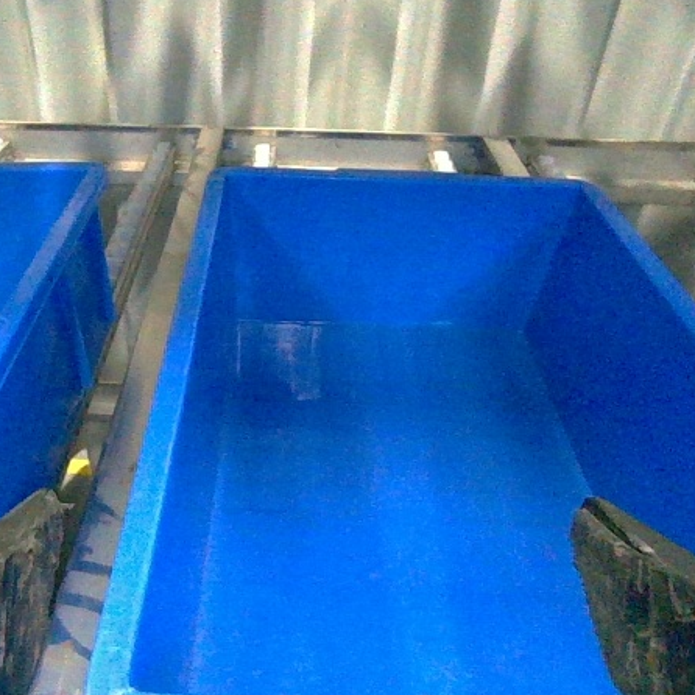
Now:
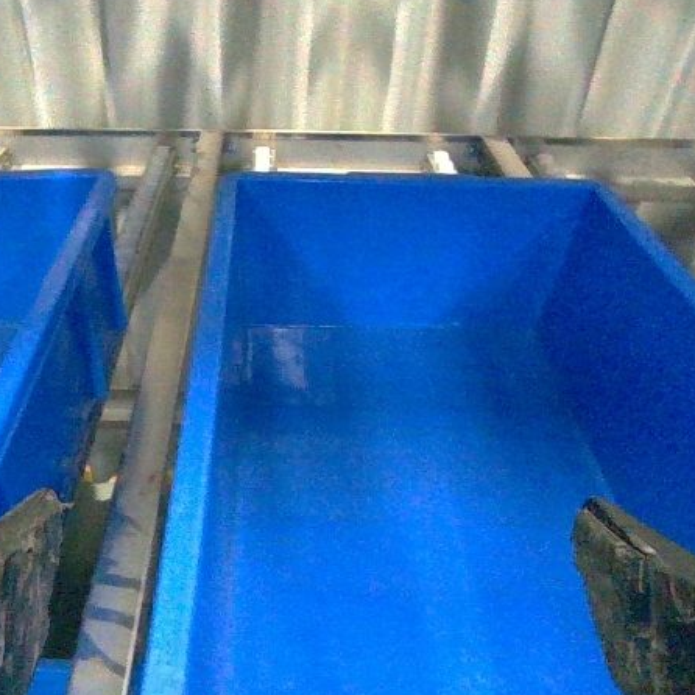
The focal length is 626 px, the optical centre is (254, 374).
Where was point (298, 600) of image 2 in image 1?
[271, 591]
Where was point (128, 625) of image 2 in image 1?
[98, 611]
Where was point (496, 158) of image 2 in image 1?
[496, 158]
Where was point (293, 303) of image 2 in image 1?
[283, 298]
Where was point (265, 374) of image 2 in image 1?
[252, 369]
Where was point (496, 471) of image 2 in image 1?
[478, 469]
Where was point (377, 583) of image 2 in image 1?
[351, 576]
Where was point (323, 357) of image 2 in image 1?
[311, 353]
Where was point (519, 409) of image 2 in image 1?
[506, 408]
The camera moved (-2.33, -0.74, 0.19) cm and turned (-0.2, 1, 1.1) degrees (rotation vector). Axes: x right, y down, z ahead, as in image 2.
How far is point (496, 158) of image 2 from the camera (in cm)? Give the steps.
In image 1: (496, 158)
Lens distortion: small
With the camera's turn undone = (496, 158) rotated by (0.2, -1, -1.1) degrees = (480, 152)
Shift in x = 480 - 496 = -16 px
Pixels from centre = 480 - 254 = 226 px
Depth = (focal length · move right - pixels from centre · move ahead) / shift = (626 · (-2.33) - 226 · 0.19) / (-16) = (-1458.58 - 42.94) / (-16) = -1501.52 / (-16) = 93.8 cm
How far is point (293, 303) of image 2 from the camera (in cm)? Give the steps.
In image 1: (283, 298)
Lens distortion: small
With the camera's turn undone = (283, 298) rotated by (0.2, -1, -1.1) degrees = (271, 295)
Shift in x = 271 - 293 = -22 px
Pixels from centre = 271 - 254 = 17 px
Depth = (focal length · move right - pixels from centre · move ahead) / shift = (626 · (-2.33) - 17 · 0.19) / (-22) = (-1458.58 - 3.23) / (-22) = -1461.81 / (-22) = 66.4 cm
